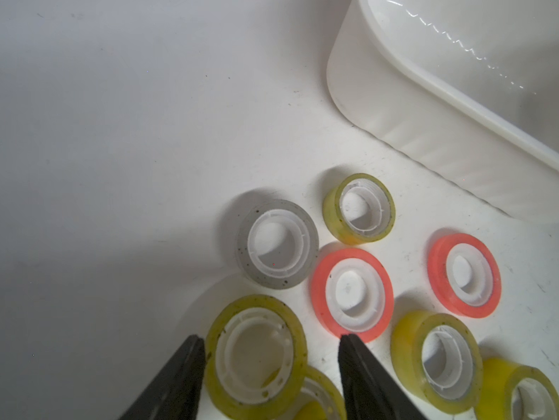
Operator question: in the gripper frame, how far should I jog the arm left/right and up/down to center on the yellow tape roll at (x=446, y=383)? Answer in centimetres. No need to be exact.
10 centimetres right; 6 centimetres down.
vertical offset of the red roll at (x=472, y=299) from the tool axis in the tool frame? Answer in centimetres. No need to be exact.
4 centimetres down.
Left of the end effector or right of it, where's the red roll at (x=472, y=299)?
Right.
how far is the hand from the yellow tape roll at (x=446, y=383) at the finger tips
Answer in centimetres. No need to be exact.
12 centimetres.
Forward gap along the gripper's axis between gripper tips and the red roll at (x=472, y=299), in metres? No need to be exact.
0.06 metres.
